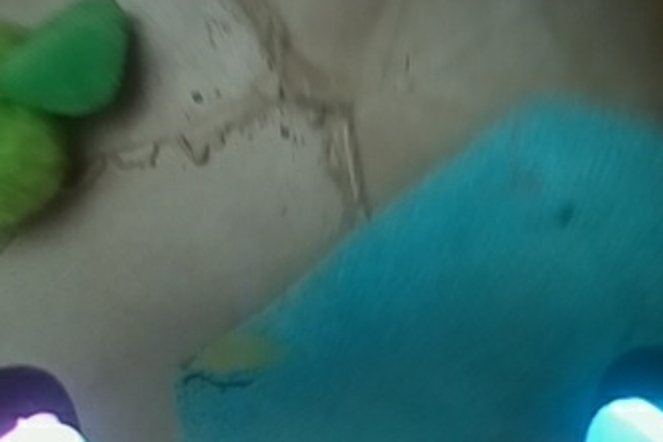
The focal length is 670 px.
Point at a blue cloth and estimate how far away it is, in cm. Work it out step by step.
Pixel: (450, 346)
Edges: (422, 184), (545, 440)
Size in pixels = sqrt((545 - 422)^2 + (440 - 184)^2) = 284 px
True size ≈ 6.3 cm
Distance from the camera = focal length * true size / size in pixels = 670 * 6.3 / 284 = 14.9 cm
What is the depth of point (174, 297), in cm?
14.5
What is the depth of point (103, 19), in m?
0.123
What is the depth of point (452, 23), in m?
0.146
